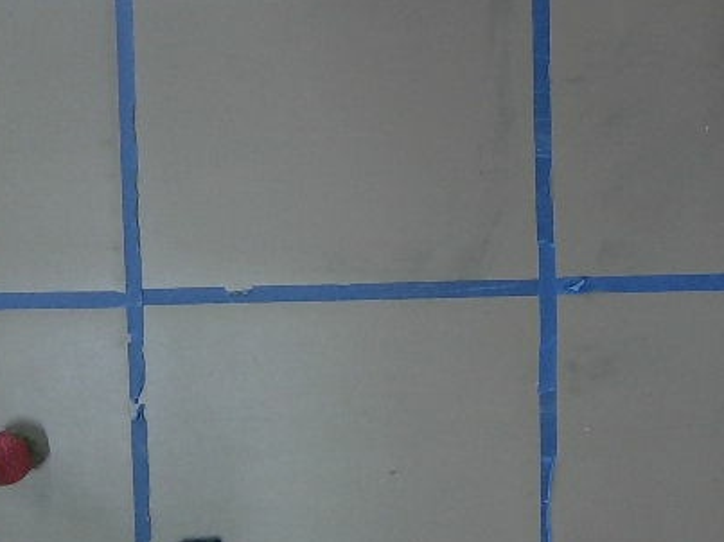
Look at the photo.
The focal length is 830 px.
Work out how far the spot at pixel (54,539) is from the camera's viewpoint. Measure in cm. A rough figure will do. 52
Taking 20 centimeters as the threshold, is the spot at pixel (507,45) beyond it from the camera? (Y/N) Y
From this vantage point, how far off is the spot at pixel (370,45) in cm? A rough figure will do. 48
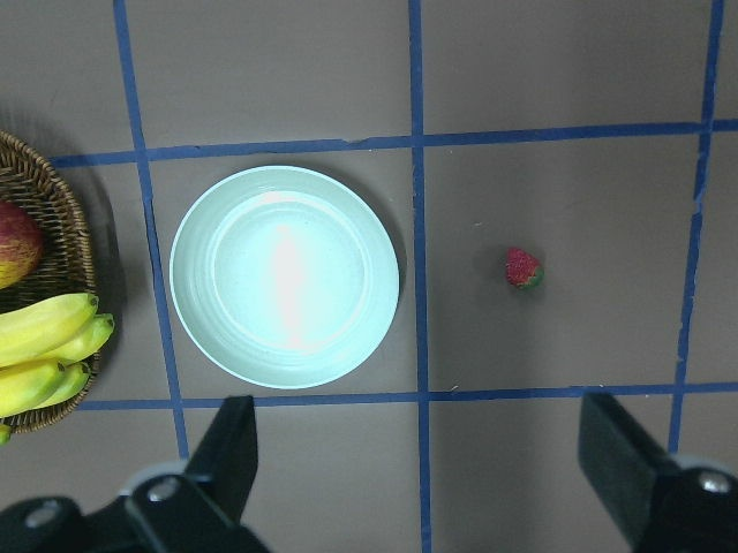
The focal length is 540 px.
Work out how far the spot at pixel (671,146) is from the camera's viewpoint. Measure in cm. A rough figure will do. 45
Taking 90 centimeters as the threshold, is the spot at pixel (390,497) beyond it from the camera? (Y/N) N
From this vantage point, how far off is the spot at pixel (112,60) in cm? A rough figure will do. 45
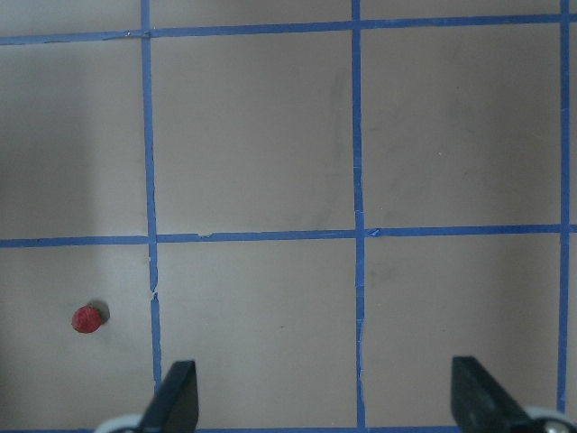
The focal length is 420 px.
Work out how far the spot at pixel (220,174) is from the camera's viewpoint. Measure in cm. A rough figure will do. 49
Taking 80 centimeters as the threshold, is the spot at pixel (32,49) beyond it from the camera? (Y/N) N
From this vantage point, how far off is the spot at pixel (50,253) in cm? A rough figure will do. 50
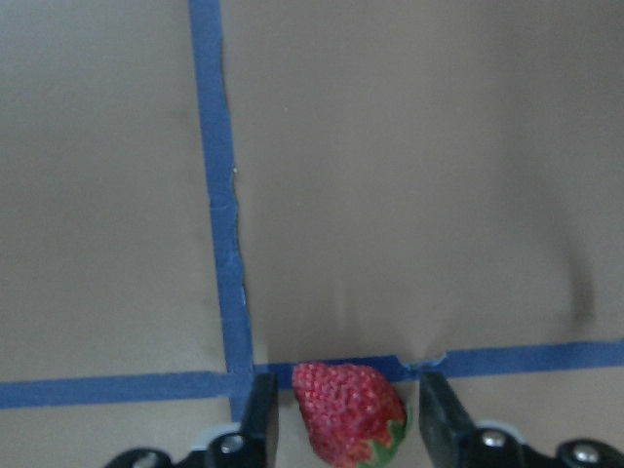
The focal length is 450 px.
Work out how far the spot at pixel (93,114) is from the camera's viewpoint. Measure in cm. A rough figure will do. 15
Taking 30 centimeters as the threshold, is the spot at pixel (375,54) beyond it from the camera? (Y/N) N
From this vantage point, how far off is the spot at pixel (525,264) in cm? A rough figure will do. 15
